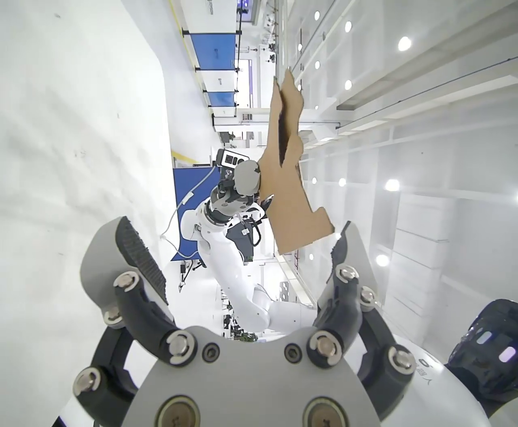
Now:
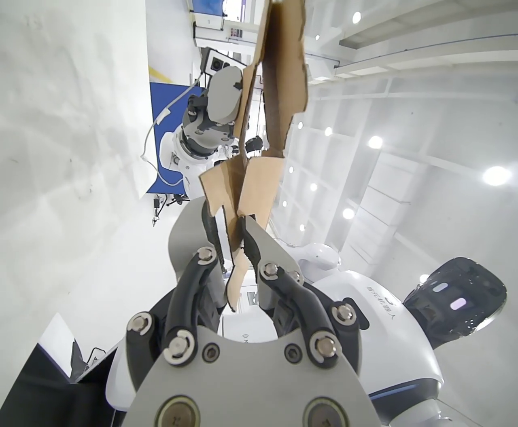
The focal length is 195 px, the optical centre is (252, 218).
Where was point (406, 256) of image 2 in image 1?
[461, 301]
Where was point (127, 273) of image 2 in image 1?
hidden
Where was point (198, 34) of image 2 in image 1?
[216, 123]
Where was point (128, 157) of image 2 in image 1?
[154, 236]
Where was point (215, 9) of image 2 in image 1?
[229, 101]
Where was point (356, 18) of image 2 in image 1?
[348, 86]
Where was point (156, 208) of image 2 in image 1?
[182, 274]
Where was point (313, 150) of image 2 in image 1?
[331, 201]
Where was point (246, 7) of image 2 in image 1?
[253, 96]
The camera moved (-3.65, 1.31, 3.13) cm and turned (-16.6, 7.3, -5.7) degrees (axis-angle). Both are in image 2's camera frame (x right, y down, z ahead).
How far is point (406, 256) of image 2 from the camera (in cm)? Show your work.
Same point in image 1: (461, 301)
Lens distortion: too large to triangulate
Estimated depth ≈ 417.5 cm
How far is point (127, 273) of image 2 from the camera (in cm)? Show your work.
Same point in image 1: hidden, so can't triangulate
Estimated depth ≈ 192.6 cm
